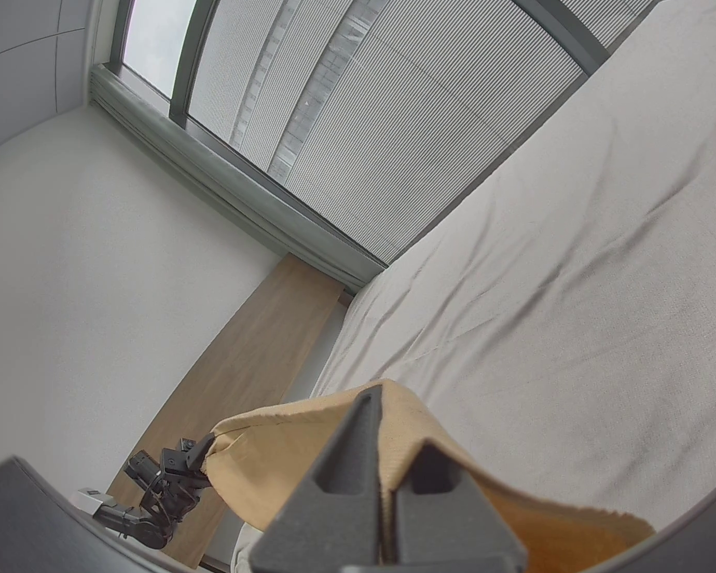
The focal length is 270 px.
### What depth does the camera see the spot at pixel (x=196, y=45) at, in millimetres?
956

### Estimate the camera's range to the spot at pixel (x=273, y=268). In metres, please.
1.507

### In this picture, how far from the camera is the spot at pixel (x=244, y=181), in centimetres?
128.3

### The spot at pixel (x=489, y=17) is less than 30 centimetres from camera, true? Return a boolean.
False

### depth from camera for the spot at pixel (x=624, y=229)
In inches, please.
10.4

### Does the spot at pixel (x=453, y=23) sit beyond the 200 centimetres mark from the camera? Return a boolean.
False

